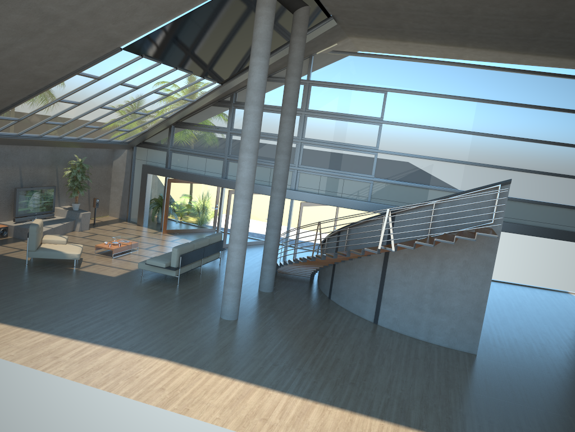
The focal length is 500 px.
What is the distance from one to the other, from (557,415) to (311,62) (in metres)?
11.6

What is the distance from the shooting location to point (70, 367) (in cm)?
758

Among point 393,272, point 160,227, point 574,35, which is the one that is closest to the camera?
point 393,272

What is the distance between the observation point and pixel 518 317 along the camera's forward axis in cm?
1326

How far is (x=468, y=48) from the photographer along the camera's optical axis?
1449cm

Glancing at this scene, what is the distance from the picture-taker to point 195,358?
843cm

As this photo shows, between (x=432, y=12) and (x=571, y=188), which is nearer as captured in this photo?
(x=432, y=12)

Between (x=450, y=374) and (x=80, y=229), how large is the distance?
40.7 ft

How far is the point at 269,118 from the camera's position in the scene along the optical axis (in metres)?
16.2

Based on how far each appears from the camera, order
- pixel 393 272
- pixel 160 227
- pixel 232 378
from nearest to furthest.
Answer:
pixel 232 378 → pixel 393 272 → pixel 160 227

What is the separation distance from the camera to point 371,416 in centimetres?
731

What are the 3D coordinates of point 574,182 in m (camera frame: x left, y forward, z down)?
(-8.51, 14.75, -0.99)

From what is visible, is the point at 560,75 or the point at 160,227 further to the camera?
the point at 160,227

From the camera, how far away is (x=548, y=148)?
14692mm

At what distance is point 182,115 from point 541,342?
40.8 ft

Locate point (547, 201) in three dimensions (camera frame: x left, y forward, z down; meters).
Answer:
(-7.79, 14.91, -0.45)

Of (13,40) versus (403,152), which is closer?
(13,40)

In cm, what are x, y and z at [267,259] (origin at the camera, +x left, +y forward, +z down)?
(50, 1243, 107)

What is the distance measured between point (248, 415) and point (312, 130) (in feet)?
34.7

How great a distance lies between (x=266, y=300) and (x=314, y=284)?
2239mm

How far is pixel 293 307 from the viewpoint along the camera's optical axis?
11.6 metres

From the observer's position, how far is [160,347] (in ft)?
28.4

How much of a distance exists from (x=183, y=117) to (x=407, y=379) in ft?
40.0
